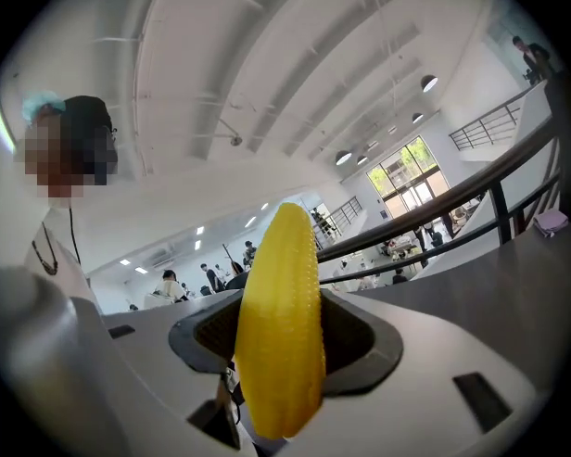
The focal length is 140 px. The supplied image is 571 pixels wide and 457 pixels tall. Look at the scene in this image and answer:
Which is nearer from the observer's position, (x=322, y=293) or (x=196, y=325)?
(x=196, y=325)

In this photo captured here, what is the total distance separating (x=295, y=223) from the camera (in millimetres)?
104

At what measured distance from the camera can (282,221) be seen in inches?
4.13

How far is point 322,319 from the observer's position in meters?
0.077

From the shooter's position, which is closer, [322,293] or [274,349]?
[274,349]

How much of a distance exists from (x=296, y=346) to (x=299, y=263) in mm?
47

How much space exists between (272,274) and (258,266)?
1.2cm

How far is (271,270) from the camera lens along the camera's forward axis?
0.267 feet

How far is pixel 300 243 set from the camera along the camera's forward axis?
96 millimetres

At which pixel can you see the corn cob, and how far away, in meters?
(278,334), 0.061 meters

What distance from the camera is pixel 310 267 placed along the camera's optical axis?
3.52 inches

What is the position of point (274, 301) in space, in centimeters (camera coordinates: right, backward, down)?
(-0.6, -7.0, 3.9)

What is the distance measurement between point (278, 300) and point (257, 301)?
0.039 ft

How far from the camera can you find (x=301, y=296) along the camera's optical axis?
0.074 meters

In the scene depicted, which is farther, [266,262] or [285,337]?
[266,262]

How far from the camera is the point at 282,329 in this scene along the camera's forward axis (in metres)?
0.063

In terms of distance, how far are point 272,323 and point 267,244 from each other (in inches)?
1.96

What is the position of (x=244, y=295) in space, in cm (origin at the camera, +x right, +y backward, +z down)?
(-2.5, -7.9, 4.1)
